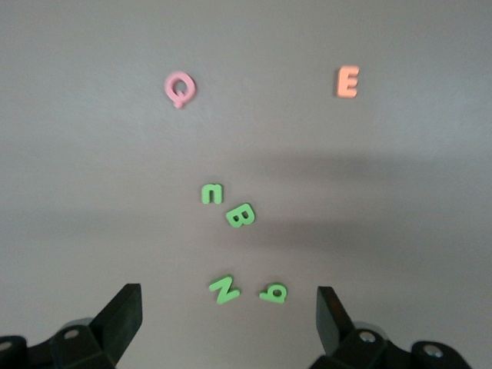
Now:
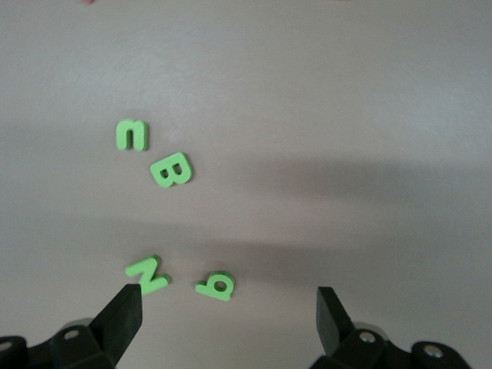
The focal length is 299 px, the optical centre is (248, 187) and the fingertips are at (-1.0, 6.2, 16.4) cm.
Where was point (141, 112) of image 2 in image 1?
[217, 177]
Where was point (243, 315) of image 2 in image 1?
[294, 313]
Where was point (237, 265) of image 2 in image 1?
[288, 277]
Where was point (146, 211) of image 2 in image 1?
[223, 244]
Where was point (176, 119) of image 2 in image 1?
[242, 180]
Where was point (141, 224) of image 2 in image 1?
[219, 253]
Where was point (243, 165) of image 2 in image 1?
[289, 207]
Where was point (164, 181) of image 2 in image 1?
[236, 223]
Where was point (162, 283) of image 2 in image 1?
[236, 294]
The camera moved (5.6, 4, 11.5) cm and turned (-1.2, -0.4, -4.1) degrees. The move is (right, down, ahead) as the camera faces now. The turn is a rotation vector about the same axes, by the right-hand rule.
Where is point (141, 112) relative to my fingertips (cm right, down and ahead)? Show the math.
Same point in image 1: (217, 177)
Lens distortion: small
With the camera's turn undone = (217, 177) rotated by (1.2, 0.4, 4.1) degrees = (220, 169)
Disparity in x = 220 - 141 = 79 px
Pixels from centre = 220 - 248 = -28 px
Depth = (focal length × move right - pixels from centre × move ahead) / disparity = (299 × 5.6 - (-28) × 11.5) / 79 = (1674.4 - (-322)) / 79 = 1996.4 / 79 = 25.3 cm
Right of the camera = (x - centre x) × depth / focal length = (141 - 248) × 25.3 / 299 = -9.1 cm
Down from the camera = (y - centre y) × depth / focal length = (112 - 187) × 25.3 / 299 = -6.3 cm
From the fingertips = (right, down, depth) - fingertips = (-9.1, -6.3, 25.3) - (-1.0, 6.2, 16.4) = (-8.1, -12.5, 8.9) cm
Between the fingers? no
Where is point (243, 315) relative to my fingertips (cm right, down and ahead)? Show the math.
Same point in image 1: (294, 313)
Lens distortion: small
With the camera's turn undone = (294, 313) rotated by (1.2, 0.4, 4.1) degrees = (287, 309)
Disparity in x = 287 - 243 = 44 px
Pixels from centre = 287 - 248 = 39 px
Depth = (focal length × move right - pixels from centre × move ahead) / disparity = (299 × 5.6 - 39 × 11.5) / 44 = (1674.4 - 448.5) / 44 = 1225.9 / 44 = 27.9 cm
Right of the camera = (x - centre x) × depth / focal length = (243 - 248) × 27.9 / 299 = -0.5 cm
Down from the camera = (y - centre y) × depth / focal length = (315 - 187) × 27.9 / 299 = 11.9 cm
From the fingertips = (right, down, depth) - fingertips = (-0.5, 11.9, 27.9) - (-1.0, 6.2, 16.4) = (0.5, 5.7, 11.5) cm
Between the fingers? no
